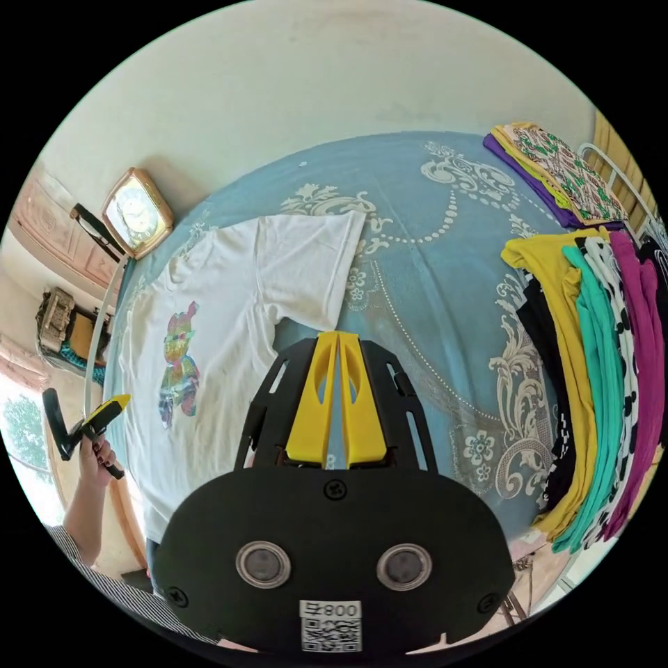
Seen from the camera, point (493, 376) lies at a depth of 174 millimeters.
Seen from the camera, point (470, 372) lies at a depth of 184 millimeters.
Seen from the camera, point (339, 287) lies at a depth of 260 millimeters.
Seen from the camera, point (456, 453) lies at a depth of 162 millimeters.
Seen from the camera, point (471, 418) lies at a depth of 169 millimeters.
